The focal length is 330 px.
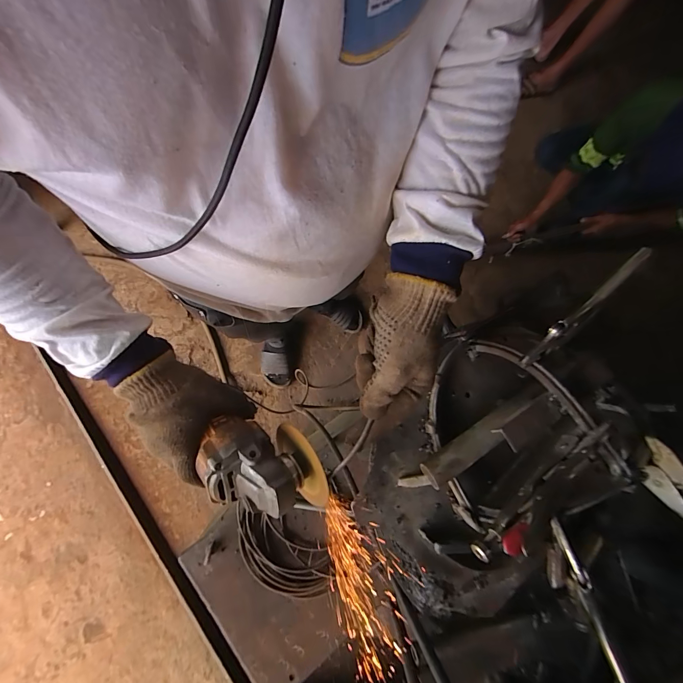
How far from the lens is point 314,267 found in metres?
0.304

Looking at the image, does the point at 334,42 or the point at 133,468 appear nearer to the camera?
the point at 334,42

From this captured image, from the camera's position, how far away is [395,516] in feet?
1.305

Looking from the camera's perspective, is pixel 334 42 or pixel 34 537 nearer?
pixel 334 42

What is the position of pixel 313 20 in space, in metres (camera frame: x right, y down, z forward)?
(-0.014, -0.156, 0.162)

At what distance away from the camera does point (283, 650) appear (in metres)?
0.611

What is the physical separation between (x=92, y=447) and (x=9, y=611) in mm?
519

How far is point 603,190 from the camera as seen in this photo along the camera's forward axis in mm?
1085

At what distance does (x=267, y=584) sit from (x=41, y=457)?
3.073 feet

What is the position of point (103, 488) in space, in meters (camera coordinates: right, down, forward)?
(-0.755, 0.466, 1.056)

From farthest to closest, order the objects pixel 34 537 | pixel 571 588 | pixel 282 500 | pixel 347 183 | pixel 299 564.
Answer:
pixel 34 537 > pixel 299 564 > pixel 571 588 > pixel 282 500 > pixel 347 183

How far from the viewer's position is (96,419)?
3.556 feet

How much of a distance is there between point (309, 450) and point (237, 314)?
209 millimetres

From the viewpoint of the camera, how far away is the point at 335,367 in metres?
1.230

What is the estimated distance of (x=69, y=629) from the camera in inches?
39.10

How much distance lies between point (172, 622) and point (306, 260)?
4.111 feet

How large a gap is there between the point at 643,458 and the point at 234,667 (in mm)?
1212

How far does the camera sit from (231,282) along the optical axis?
1.055 feet

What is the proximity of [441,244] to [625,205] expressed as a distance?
1.182m

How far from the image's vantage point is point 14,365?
1.089m

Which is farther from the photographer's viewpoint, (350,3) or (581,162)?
(581,162)

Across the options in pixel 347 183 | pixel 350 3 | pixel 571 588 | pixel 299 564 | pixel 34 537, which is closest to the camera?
pixel 350 3

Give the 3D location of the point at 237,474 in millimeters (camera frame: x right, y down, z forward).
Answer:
(-101, 130, 324)
